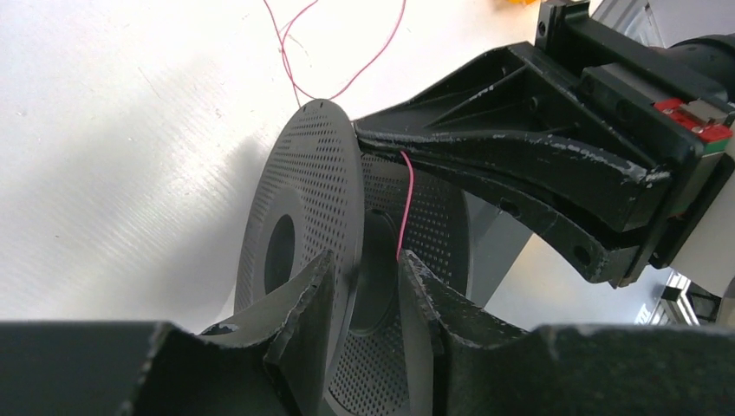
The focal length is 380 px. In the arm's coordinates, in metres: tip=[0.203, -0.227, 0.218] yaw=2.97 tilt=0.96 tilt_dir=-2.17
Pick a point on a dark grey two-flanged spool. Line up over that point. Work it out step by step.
Dark grey two-flanged spool: at (309, 172)
Where the gripper would land: (293, 237)
Offset right in the picture ≈ 0.001 m
Offset up in the picture ≈ 0.038 m
Picture right, in the arm's axes = (cos(yaw), sin(yaw)) = (cos(2.97), sin(2.97)) = (-0.985, 0.171)
Picture up, in the arm's axes = (-sin(yaw), cos(yaw)) = (-0.171, -0.985)
Move = offset right × picture right + offset up × picture up = 0.001 × (-0.985, 0.171) + 0.038 × (-0.171, -0.985) = (-0.007, -0.037) m
New position = tip + move = (0.203, -0.227) + (-0.007, -0.037) = (0.196, -0.264) m
Distance to move = √((-0.007)² + (-0.037)²) = 0.038 m
Lined up before the move (within 0.02 m)? 0.038 ≥ 0.02, so no
